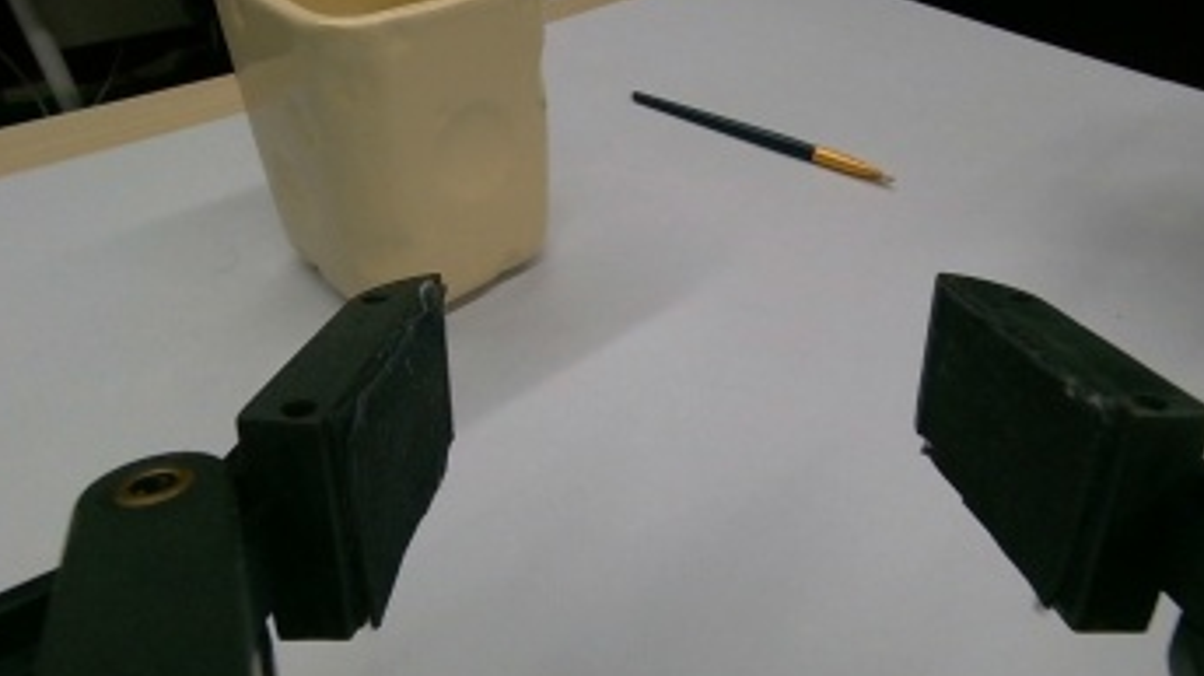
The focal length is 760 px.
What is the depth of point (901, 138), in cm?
41.0
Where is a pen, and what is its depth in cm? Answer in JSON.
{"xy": [782, 145], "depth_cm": 38.7}
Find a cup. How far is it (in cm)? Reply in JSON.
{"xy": [386, 89], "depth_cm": 21.5}
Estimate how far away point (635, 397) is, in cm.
25.7
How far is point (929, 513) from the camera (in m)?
0.23
